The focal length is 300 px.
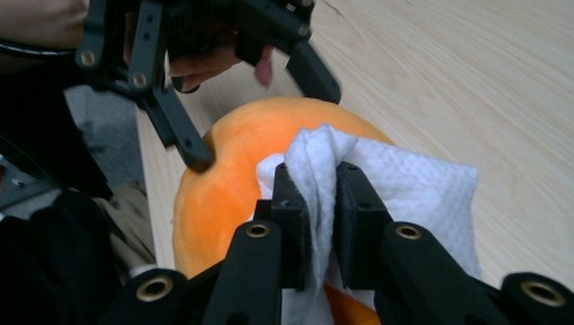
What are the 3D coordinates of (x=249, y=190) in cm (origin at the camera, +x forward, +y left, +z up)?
(10.1, 1.3, -1.0)

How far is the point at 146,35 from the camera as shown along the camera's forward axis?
0.136 m

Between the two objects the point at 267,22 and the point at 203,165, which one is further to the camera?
the point at 267,22

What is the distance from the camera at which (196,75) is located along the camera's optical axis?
202 mm

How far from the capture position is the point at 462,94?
0.845ft

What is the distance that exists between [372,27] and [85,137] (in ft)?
4.665

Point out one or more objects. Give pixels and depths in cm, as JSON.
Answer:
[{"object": "ball", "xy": [230, 168], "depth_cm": 11.1}, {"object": "crumpled white wipe", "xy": [406, 183], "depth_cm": 10.0}]

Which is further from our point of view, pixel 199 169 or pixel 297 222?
pixel 199 169

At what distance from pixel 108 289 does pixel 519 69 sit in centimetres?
41.1

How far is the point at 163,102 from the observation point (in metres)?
0.126

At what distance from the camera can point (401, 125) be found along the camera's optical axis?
0.246m

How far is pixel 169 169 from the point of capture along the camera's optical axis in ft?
0.823

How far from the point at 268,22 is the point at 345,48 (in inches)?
7.58

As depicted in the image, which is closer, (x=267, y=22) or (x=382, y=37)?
(x=267, y=22)

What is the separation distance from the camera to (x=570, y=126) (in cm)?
22.2

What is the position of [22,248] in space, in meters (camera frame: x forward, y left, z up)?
(0.246, 0.222, -0.072)

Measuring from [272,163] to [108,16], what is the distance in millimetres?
108

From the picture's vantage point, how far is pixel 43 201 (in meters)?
1.125
